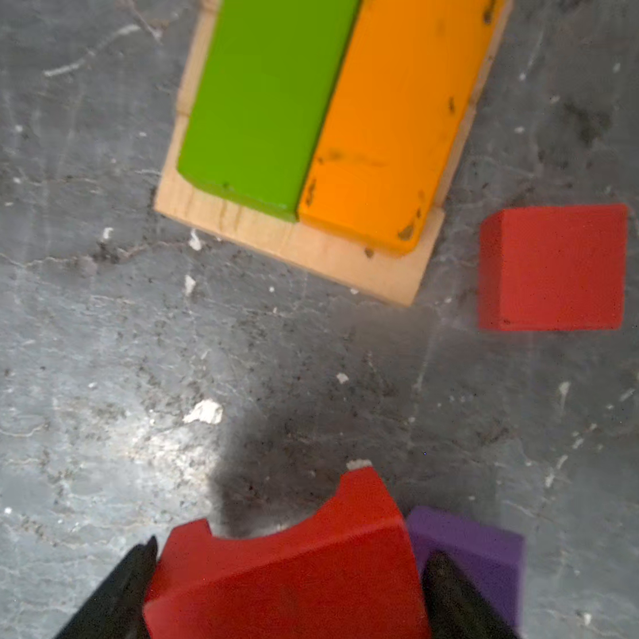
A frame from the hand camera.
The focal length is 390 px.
Pushing the green bar at pixel (280, 41) in a straight line until it touches the purple cube at pixel (487, 551): which way does the green bar at pixel (280, 41) travel in the camera's view, left or right?
right

Moving rightward in the image from the green bar at pixel (280, 41), is the gripper heading toward or away from the orange bar at pixel (418, 46)?
toward

To bring the purple cube at pixel (487, 551) and the gripper together by moving only the purple cube at pixel (487, 551), which way should it go in the camera view: right or left?
left

